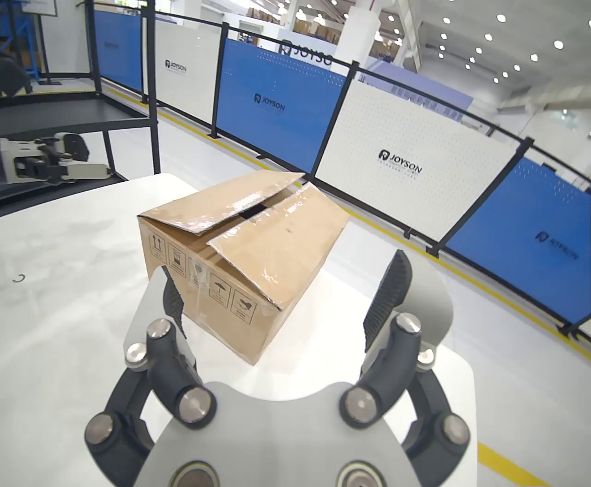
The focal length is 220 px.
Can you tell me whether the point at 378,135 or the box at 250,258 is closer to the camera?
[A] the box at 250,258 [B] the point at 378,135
[A]
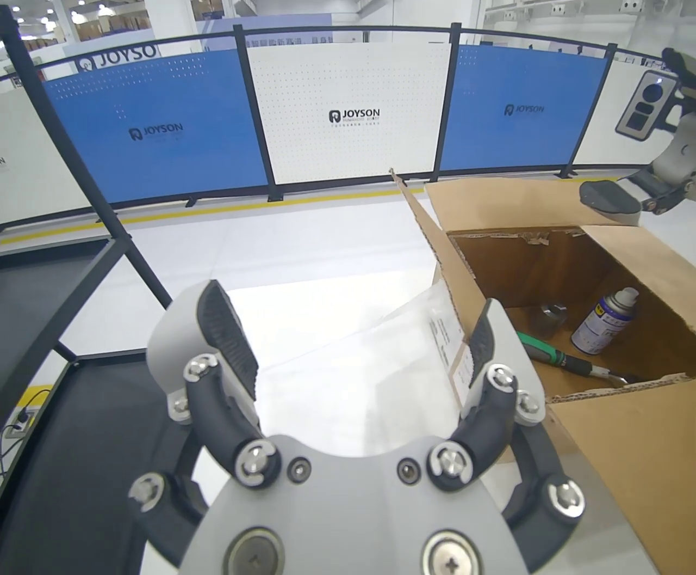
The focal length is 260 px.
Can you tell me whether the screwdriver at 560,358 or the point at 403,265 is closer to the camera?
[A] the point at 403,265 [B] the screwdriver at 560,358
[B]
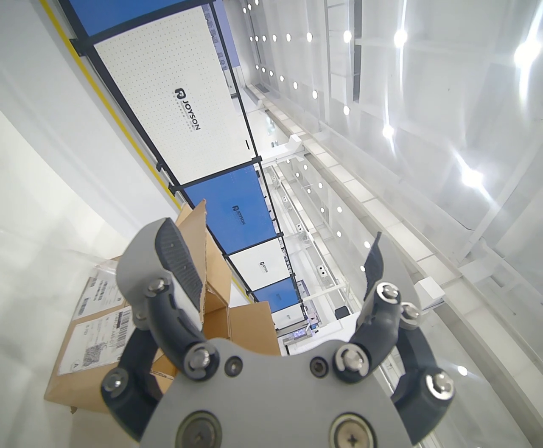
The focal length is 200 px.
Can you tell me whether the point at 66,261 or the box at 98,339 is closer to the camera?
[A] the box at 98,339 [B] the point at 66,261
[A]
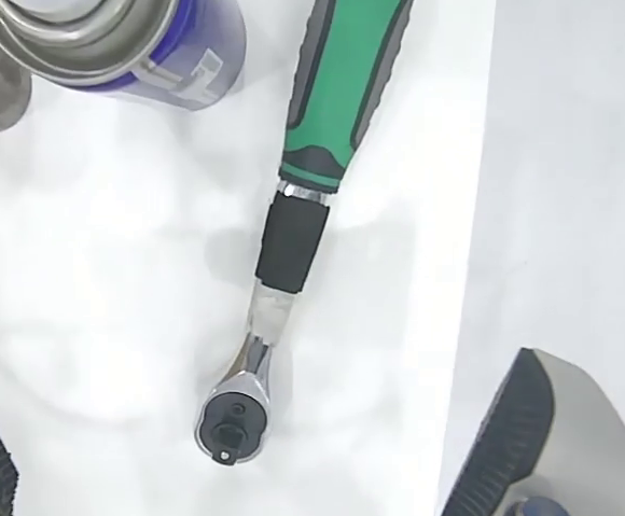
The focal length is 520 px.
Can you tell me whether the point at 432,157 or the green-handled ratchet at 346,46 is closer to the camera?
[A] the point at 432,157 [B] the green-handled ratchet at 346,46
[B]
